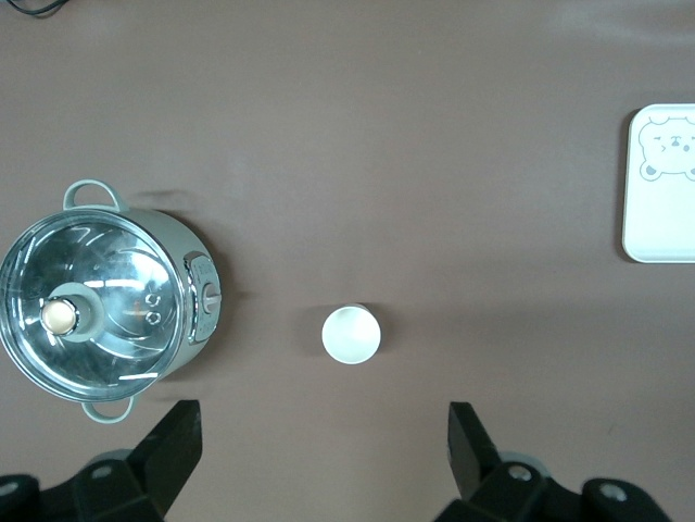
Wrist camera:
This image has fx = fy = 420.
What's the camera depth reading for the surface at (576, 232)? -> 613mm
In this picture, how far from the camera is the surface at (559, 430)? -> 641mm
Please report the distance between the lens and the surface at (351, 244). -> 629mm
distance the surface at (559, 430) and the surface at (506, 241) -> 302mm
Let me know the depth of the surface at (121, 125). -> 628mm
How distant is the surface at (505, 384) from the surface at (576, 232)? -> 249mm
